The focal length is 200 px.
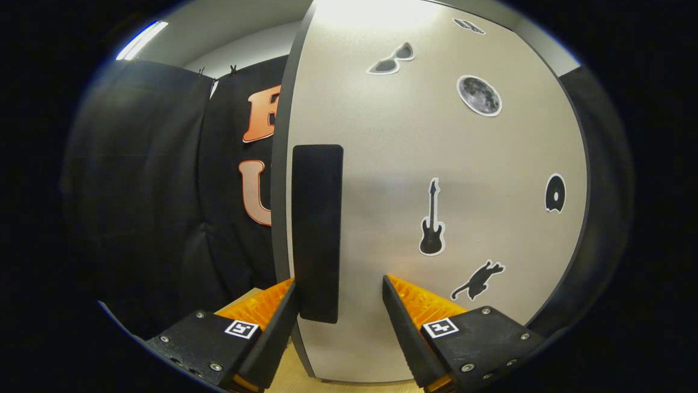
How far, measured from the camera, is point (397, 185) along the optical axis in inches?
5.61

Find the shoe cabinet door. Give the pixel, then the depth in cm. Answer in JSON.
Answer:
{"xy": [433, 154], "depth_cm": 13.8}

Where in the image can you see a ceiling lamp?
[142,39]

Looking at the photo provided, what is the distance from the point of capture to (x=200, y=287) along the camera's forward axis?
0.515 meters

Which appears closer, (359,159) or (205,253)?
(359,159)

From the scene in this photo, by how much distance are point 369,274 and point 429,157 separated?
0.376 feet

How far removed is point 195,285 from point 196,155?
58.0cm

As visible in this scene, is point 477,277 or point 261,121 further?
point 261,121

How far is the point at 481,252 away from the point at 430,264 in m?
0.047

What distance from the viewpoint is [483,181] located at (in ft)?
0.428

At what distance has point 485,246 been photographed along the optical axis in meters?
0.131

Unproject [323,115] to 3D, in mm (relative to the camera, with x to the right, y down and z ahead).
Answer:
(-21, -78, 151)

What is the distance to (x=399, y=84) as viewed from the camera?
0.462 feet

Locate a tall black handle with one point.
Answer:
[316, 232]

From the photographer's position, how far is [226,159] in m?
0.590

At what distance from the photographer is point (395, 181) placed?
0.468ft

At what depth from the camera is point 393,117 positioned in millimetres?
142

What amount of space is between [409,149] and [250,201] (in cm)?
58.1

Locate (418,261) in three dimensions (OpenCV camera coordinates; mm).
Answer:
(55, 58, 140)
